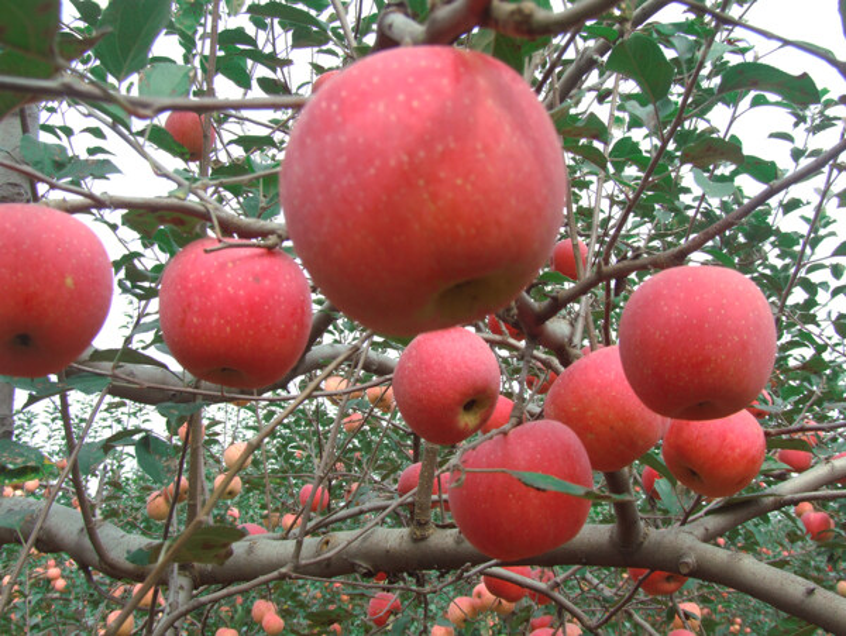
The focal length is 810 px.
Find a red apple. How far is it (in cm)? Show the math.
Position in the image: (423, 189)
Opposite edges: (353, 316), (494, 59)
Apparent size = sqrt((494 - 353)**2 + (316 - 59)**2) = 293 px
True size ~ 9.6 cm
Distance = focal length * true size / apparent size = 810 * 9.6 / 293 = 26.5 cm
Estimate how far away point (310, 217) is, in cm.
27.1
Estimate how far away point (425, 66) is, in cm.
26.9
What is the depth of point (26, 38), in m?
0.255
